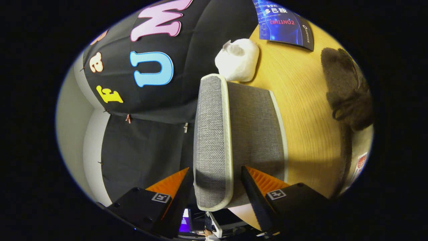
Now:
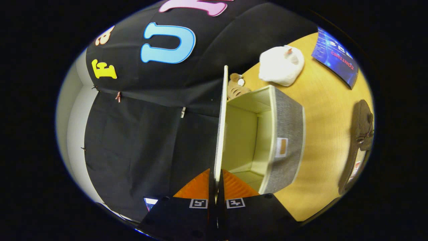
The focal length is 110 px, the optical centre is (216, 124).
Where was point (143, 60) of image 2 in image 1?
[139, 85]
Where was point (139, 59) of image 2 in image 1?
[136, 84]
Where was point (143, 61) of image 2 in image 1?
[139, 86]
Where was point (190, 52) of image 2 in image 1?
[172, 72]
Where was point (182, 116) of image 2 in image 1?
[185, 131]
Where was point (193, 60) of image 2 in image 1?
[178, 79]
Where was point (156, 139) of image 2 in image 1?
[165, 153]
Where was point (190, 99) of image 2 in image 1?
[190, 114]
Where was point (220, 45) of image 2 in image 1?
[193, 60]
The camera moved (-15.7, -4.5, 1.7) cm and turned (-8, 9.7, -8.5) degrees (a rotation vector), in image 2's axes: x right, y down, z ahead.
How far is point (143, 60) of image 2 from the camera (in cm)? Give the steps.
Same point in image 1: (139, 85)
Lens distortion: too large to triangulate
Estimated depth ≈ 45.6 cm
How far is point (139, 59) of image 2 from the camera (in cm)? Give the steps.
Same point in image 1: (136, 84)
Lens distortion: too large to triangulate
Estimated depth ≈ 43.7 cm
